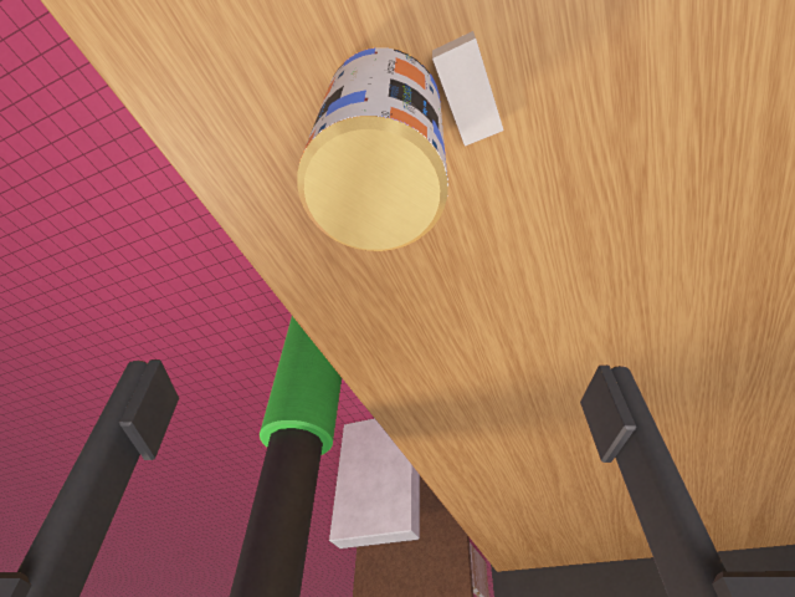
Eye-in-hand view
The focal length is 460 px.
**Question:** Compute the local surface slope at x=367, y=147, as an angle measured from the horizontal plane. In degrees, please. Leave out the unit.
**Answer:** 0

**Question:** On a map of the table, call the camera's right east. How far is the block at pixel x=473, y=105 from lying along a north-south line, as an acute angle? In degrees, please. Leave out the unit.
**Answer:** 26

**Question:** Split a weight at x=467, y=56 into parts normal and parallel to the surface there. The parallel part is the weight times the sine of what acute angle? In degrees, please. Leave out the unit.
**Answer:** 0

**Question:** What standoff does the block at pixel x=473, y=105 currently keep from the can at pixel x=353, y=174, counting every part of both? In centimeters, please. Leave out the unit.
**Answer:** 0.4

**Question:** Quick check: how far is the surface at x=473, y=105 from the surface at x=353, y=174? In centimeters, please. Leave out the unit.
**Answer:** 11.5

